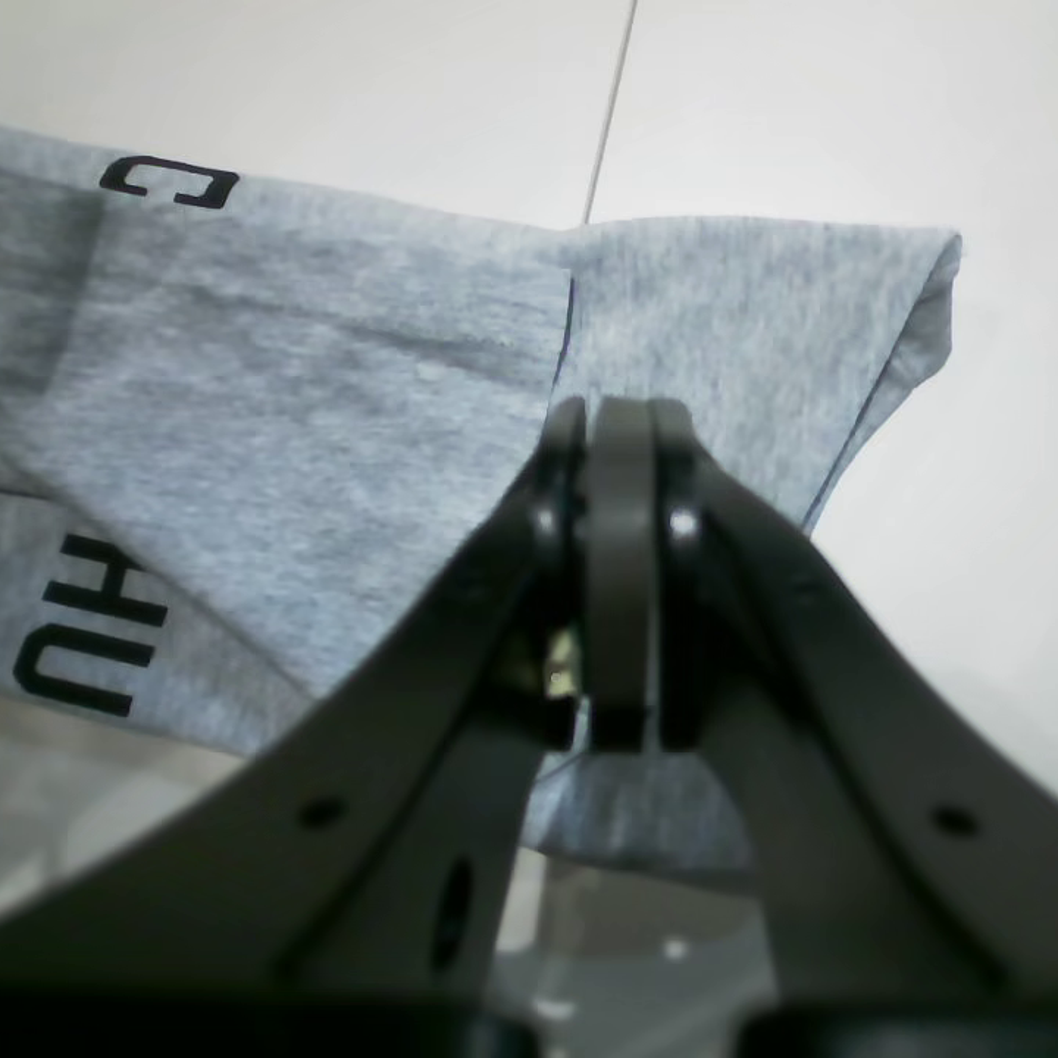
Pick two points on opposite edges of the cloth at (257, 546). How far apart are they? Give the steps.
True size ~ 15.6 cm
Opposite edges: (219, 746), (326, 188)
Size in pixels = sqrt((326 - 219)**2 + (746 - 188)**2) = 568 px
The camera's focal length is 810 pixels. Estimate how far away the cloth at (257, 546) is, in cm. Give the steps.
Distance from the camera = focal length * true size / size in pixels = 810 * 15.6 / 568 = 22.2 cm
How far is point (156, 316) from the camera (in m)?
0.218
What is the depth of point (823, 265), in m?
0.204
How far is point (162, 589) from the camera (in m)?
0.225
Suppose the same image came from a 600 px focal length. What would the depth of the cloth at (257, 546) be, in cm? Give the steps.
Distance from the camera = focal length * true size / size in pixels = 600 * 15.6 / 568 = 16.5 cm
